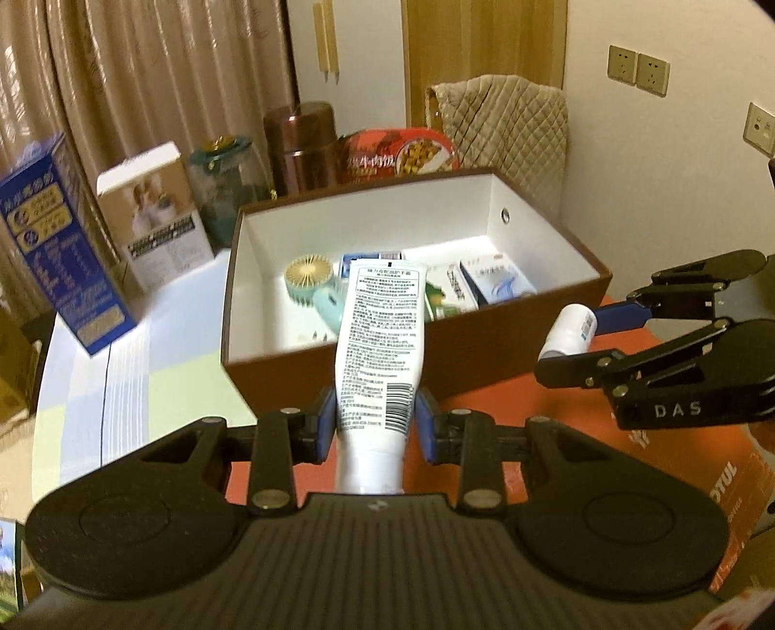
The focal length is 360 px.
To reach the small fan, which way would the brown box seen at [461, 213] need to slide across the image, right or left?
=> Left
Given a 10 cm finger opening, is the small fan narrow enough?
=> Yes
